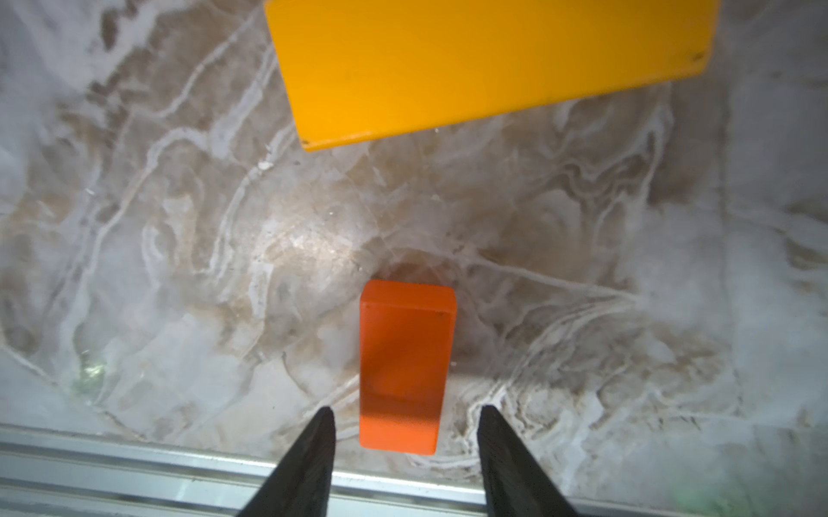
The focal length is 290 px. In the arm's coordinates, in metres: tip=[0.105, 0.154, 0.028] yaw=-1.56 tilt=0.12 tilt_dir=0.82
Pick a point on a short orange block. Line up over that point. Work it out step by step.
Short orange block: pixel (406, 362)
Spot straight below the gripper: (411, 408)
Gap right in the image ≈ -0.002 m
Gap up in the image ≈ 0.018 m
Image right, in the arm's axes = (cos(yaw), sin(yaw)) = (cos(-1.56), sin(-1.56)) = (0.011, -1.000)
Image up, in the arm's axes = (-sin(yaw), cos(yaw)) = (1.000, 0.011)
Move = gap right × image right + gap up × image up = -0.002 × (0.011, -1.000) + 0.018 × (1.000, 0.011) = (0.018, 0.002) m
Target = tip + move = (0.105, 0.154) + (0.018, 0.002) = (0.123, 0.156) m
Length of the move = √(0.018² + 0.002²) = 0.018 m
Lined up to begin with (within 0.02 m)? 0.018 < 0.02, so yes
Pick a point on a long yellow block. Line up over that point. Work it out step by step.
Long yellow block: pixel (484, 67)
Spot straight below the gripper: (411, 408)
Gap right in the image ≈ 0.016 m
Gap up in the image ≈ 0.094 m
Image right, in the arm's axes = (cos(yaw), sin(yaw)) = (cos(-1.56), sin(-1.56)) = (0.011, -1.000)
Image up, in the arm's axes = (-sin(yaw), cos(yaw)) = (1.000, 0.011)
Move = gap right × image right + gap up × image up = 0.016 × (0.011, -1.000) + 0.094 × (1.000, 0.011) = (0.094, -0.015) m
Target = tip + move = (0.105, 0.154) + (0.094, -0.015) = (0.199, 0.139) m
Length of the move = √(0.094² + (-0.015)²) = 0.095 m
Lined up to begin with (within 0.02 m)? 0.095 ≥ 0.02, so no
